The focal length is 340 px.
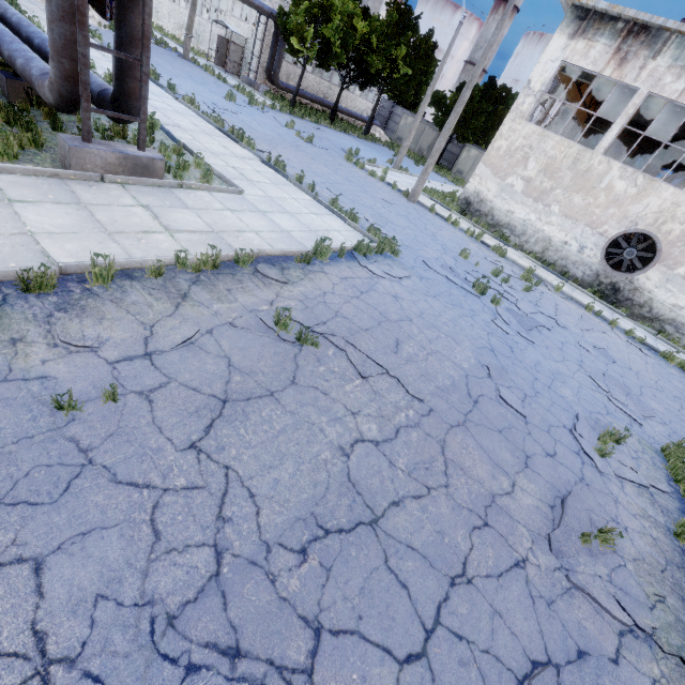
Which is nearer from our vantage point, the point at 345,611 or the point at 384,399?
the point at 345,611

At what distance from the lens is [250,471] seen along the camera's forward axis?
3557 millimetres

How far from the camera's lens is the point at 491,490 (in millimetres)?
4660

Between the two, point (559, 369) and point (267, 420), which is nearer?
point (267, 420)

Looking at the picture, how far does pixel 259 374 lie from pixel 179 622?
2.68m

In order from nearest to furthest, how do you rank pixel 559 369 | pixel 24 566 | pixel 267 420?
pixel 24 566 < pixel 267 420 < pixel 559 369

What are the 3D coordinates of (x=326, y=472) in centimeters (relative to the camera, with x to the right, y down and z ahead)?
(-18, 148, 389)

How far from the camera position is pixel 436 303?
351 inches

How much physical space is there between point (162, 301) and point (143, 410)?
197 cm

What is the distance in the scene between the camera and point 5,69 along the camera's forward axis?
889 cm

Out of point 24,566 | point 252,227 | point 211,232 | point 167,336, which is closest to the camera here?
point 24,566

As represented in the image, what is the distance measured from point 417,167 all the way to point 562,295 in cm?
2287

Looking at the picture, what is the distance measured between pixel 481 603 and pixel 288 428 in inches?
105

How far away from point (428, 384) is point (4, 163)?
335 inches

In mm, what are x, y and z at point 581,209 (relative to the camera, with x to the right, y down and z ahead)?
(12059, -6717, 17266)

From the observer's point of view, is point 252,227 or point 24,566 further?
point 252,227

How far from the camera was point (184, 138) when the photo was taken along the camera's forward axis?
11.3 metres

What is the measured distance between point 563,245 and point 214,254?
18699 mm

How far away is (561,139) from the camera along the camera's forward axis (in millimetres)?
17078

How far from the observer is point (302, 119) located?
2645 cm

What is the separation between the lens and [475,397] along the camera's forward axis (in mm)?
6254

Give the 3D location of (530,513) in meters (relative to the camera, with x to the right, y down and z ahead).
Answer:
(2.54, 2.31, 4.62)

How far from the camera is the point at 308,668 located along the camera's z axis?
2.57 meters
